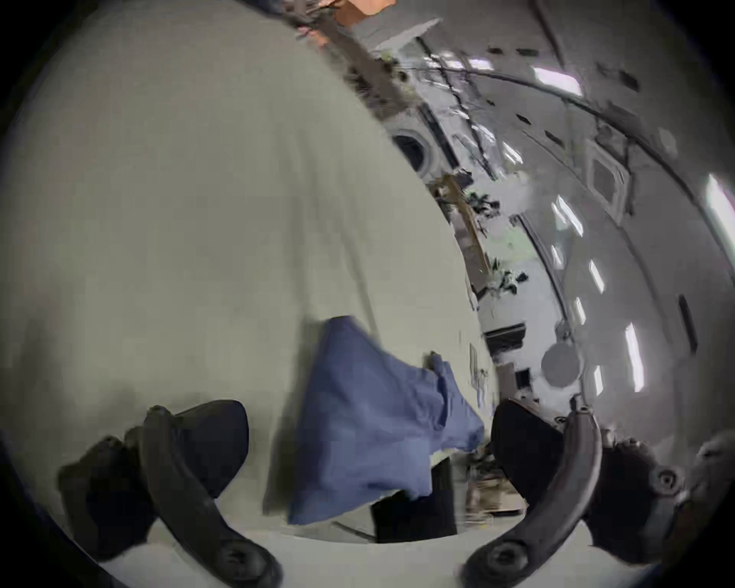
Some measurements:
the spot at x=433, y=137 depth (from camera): 120.5 centimetres
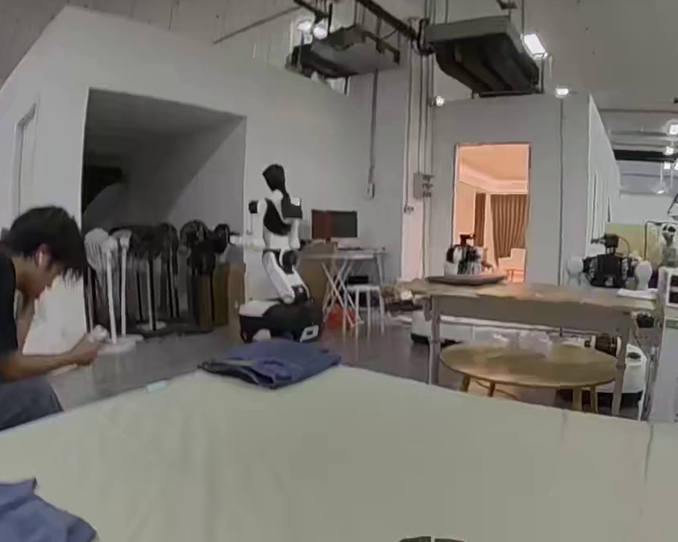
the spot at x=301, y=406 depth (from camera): 87.4 centimetres
